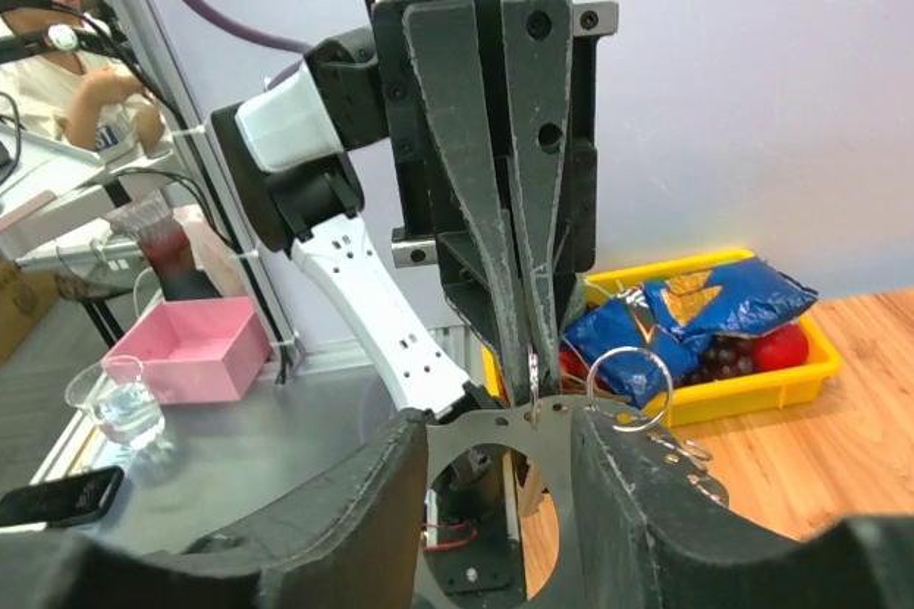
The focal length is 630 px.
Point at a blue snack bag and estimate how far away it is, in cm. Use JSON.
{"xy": [737, 300], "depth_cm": 65.8}
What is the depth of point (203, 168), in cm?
70.1
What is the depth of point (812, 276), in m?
0.869
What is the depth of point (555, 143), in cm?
19.0
